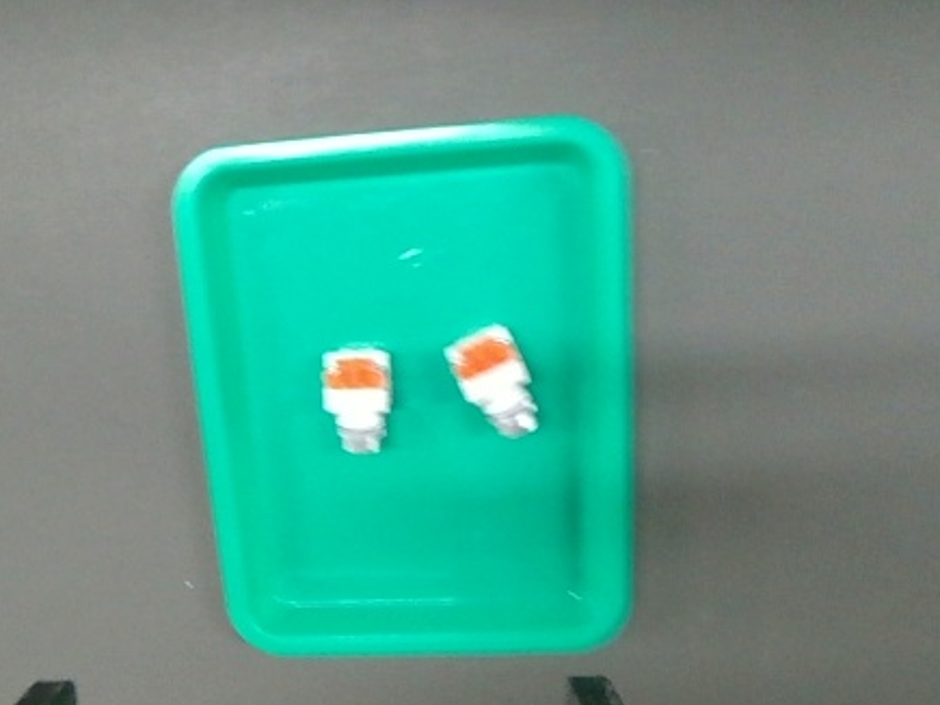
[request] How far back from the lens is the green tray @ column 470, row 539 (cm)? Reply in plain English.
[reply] The camera sees the green tray @ column 470, row 539 at a depth of 56.4 centimeters.
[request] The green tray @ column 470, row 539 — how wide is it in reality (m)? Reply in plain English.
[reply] The real-world width of the green tray @ column 470, row 539 is close to 0.266 meters.
